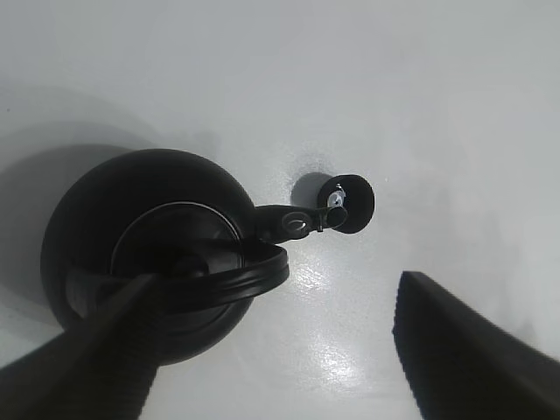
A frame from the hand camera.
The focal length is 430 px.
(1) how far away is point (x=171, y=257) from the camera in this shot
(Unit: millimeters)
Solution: 222 mm
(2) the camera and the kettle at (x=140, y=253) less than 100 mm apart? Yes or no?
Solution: no
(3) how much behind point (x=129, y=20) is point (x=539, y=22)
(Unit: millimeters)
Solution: 194 mm
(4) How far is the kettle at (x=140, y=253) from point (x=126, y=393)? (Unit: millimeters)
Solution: 130 mm
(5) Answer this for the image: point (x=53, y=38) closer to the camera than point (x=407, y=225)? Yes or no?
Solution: yes
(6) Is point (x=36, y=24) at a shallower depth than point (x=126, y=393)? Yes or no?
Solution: no
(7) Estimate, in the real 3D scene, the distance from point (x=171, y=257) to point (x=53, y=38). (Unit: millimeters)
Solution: 174 mm
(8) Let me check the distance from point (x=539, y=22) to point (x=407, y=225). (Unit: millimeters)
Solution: 299 mm
